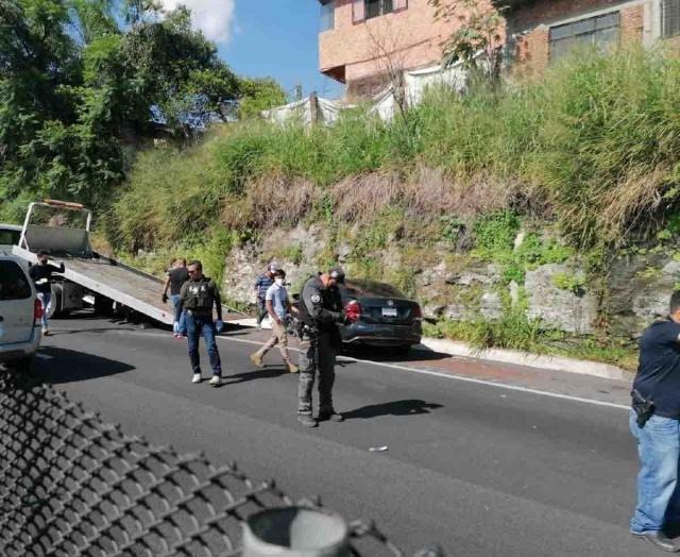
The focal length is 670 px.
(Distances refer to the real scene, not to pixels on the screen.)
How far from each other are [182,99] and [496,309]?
16947 mm

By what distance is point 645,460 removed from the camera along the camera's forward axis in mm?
4508

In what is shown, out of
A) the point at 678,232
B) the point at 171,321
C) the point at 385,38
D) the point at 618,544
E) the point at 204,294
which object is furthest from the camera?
the point at 385,38

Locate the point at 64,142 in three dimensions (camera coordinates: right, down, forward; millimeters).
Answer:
(-9805, -4818, 23750)

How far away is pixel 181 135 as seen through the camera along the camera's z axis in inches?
1027

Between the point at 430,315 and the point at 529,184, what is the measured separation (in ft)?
11.0

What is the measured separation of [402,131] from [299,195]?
3.15 m

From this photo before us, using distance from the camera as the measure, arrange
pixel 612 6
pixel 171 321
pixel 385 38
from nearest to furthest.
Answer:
pixel 171 321, pixel 612 6, pixel 385 38

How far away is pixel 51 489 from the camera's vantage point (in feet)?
8.25

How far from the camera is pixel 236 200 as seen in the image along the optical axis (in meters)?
19.0

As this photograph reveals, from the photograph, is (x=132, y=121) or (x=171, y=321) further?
(x=132, y=121)

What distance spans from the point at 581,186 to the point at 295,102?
1163cm

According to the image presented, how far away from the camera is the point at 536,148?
13.2 metres

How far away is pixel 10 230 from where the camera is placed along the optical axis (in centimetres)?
1691

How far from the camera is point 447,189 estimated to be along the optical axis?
14398 millimetres

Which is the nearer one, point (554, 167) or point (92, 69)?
point (554, 167)

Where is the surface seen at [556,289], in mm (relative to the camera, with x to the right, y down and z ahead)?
(4039, 208, 12477)

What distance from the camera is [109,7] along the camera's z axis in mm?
26812

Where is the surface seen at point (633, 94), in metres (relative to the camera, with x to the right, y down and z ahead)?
(5.17, -3.24, 11.75)

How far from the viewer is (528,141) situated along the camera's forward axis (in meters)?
13.7

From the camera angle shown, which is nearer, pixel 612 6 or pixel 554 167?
pixel 554 167

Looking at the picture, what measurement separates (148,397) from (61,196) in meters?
19.2

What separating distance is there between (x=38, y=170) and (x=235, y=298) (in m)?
11.0
